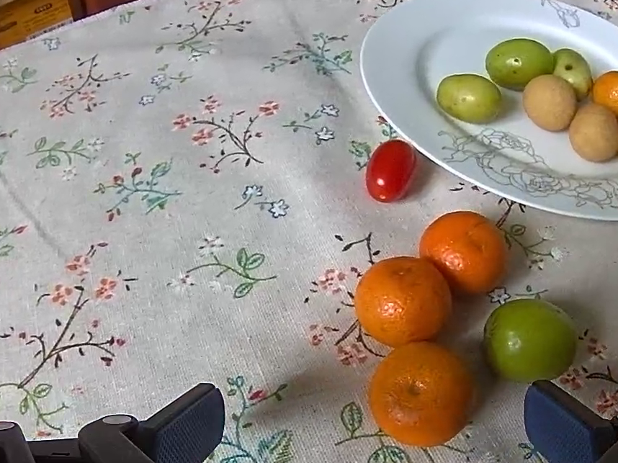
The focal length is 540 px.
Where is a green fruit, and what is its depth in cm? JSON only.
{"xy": [529, 336], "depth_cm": 17.0}
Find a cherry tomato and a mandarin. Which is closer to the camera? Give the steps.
Cherry tomato: at (393, 160), depth ~ 22.5 cm
Mandarin: at (401, 297), depth ~ 17.3 cm
Depths: 17.3 < 22.5
Closer to the camera: mandarin
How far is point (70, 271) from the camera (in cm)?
19.9
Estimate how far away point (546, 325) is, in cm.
17.1
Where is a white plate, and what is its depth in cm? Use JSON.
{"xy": [437, 34], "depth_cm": 30.3}
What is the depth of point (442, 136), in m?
0.24
